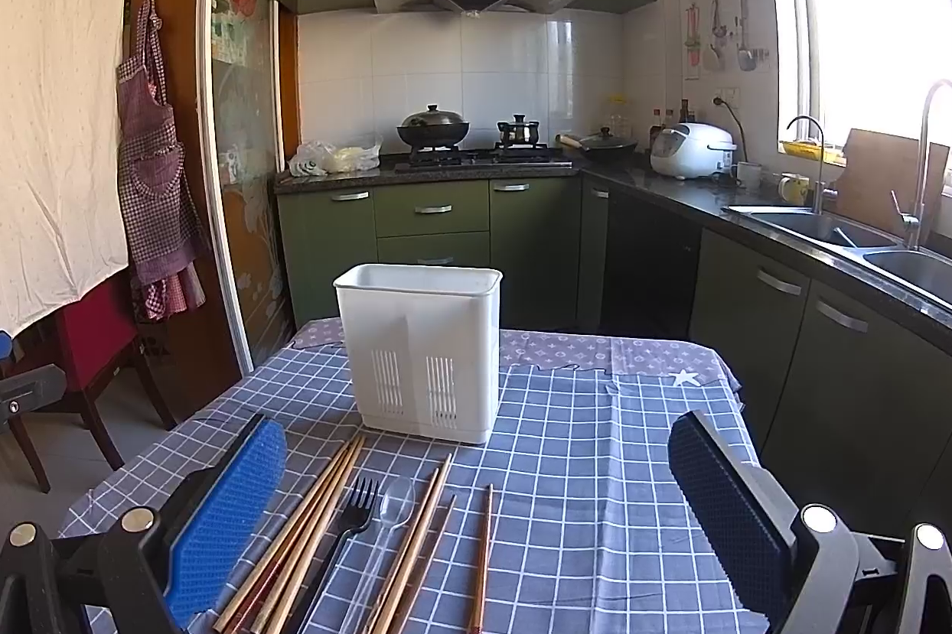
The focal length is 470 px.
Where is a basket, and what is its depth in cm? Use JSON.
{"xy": [422, 333], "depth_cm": 40.0}
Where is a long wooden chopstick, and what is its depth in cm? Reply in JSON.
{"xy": [422, 568], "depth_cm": 29.8}
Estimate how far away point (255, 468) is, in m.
0.094
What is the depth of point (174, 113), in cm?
113.3
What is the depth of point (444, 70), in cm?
219.8
